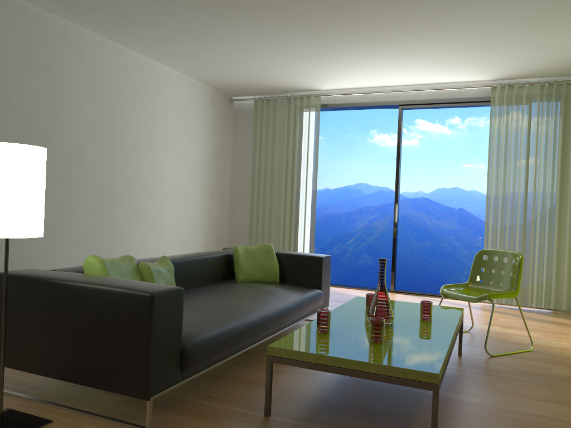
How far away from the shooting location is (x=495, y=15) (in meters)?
3.94

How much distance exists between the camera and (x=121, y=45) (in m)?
5.10

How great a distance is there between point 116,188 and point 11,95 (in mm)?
1405

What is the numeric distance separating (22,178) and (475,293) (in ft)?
10.9

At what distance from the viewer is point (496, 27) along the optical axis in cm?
419

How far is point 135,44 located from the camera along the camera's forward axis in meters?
5.04

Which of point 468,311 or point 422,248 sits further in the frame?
point 422,248

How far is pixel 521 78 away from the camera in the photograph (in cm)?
568

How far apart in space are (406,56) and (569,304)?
326 cm

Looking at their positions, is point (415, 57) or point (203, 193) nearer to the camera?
point (415, 57)

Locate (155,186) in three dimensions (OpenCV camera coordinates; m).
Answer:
(-1.50, -0.32, 5.70)

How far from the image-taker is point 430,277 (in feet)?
39.9

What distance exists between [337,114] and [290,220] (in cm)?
642

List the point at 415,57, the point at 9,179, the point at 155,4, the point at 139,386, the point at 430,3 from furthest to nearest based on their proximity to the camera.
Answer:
the point at 415,57
the point at 155,4
the point at 430,3
the point at 139,386
the point at 9,179

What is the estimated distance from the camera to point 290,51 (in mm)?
5058

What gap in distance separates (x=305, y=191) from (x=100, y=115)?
2891 mm

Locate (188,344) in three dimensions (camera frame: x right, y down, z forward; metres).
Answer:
(-0.48, 0.64, 2.44)

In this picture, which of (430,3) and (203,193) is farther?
(203,193)

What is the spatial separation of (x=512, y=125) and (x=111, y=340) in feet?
16.8

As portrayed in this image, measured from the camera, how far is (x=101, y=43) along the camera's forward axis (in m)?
4.85

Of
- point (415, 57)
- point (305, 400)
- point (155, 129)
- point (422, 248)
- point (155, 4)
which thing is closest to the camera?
point (305, 400)

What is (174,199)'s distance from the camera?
6042 millimetres

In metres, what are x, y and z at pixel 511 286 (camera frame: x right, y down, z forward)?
(1.80, 0.57, 3.93)
